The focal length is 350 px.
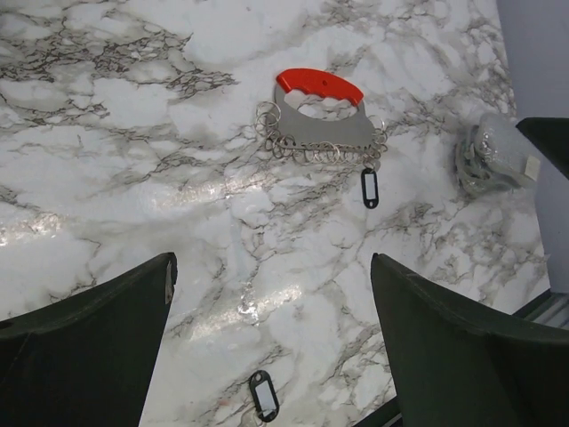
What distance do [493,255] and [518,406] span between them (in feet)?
1.863

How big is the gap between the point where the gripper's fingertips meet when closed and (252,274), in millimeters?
185

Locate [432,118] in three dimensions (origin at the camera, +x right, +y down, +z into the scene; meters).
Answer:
(0.208, -0.141, 0.494)

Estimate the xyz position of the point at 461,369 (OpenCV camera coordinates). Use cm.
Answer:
(3.7, 3.3, 7.4)

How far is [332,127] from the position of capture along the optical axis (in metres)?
0.394

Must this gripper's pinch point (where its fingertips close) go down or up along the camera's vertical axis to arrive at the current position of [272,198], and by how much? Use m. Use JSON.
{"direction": "up", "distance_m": 0.038}

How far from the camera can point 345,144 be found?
0.403 meters

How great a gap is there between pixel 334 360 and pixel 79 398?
0.325 meters

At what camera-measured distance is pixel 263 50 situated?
0.356 m

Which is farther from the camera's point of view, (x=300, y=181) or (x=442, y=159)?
(x=442, y=159)

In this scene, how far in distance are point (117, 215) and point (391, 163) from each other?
0.322 metres

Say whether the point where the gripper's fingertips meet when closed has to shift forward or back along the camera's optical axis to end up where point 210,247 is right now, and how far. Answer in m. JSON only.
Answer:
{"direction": "forward", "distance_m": 0.161}

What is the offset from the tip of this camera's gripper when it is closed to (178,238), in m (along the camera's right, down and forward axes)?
(-0.086, -0.001, 0.146)

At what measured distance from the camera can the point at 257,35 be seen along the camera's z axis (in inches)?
13.91

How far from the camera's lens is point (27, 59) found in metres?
0.250

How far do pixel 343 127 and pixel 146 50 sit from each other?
8.61 inches

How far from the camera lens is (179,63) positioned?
30.8cm

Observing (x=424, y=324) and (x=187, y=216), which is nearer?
(x=424, y=324)

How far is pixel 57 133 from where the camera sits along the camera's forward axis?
0.255 metres

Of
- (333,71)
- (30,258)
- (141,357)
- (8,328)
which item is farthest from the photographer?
(333,71)

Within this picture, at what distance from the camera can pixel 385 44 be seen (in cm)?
45.4

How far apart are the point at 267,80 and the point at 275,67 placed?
0.020 meters

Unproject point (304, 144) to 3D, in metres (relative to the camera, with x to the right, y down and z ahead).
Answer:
(0.019, -0.078, 0.371)

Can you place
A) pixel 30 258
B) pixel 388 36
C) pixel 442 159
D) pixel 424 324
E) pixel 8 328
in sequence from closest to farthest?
pixel 8 328 < pixel 424 324 < pixel 30 258 < pixel 388 36 < pixel 442 159

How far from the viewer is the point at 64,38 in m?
0.263

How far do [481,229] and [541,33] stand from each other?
39.0 cm

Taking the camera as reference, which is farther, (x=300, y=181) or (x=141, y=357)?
(x=300, y=181)
